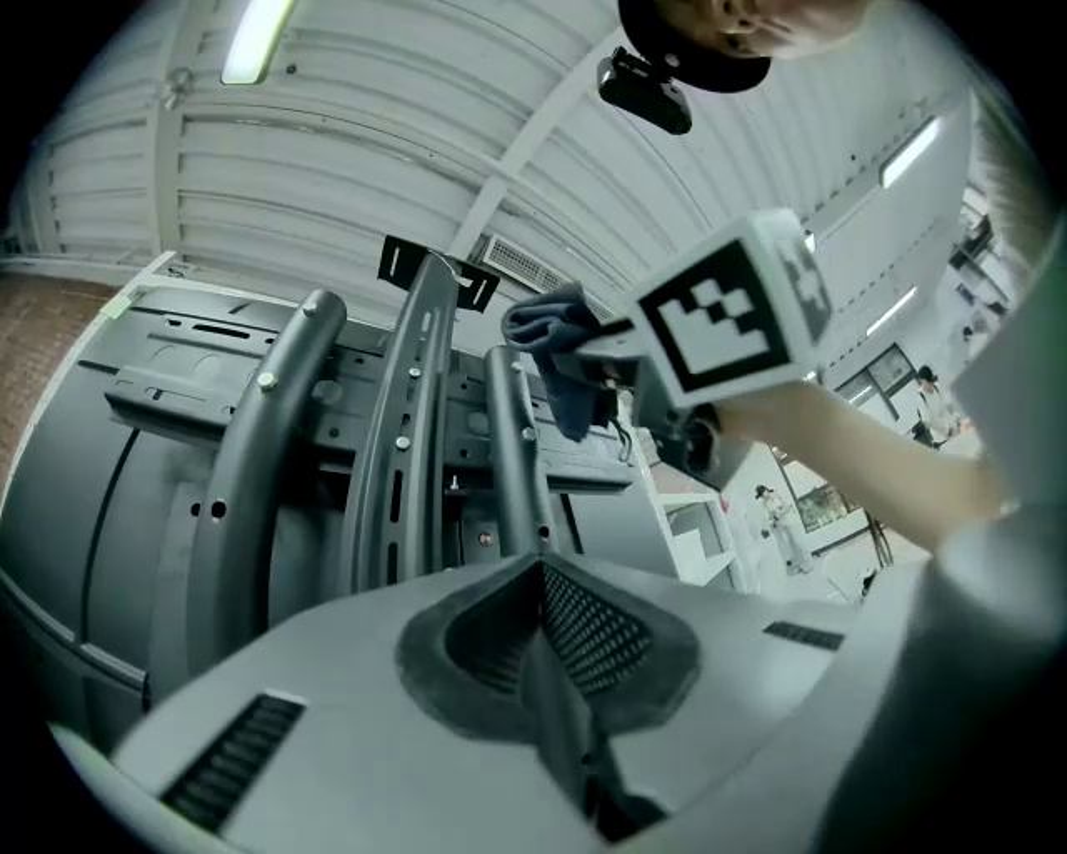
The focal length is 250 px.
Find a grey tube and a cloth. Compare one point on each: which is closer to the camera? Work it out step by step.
Grey tube: pixel (520, 484), depth ~ 20.8 cm
Cloth: pixel (557, 321), depth ~ 17.9 cm
Compare the depths: 17.9 < 20.8
Closer: cloth
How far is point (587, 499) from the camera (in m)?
0.422
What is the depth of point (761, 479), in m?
3.265
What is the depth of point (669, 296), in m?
0.089
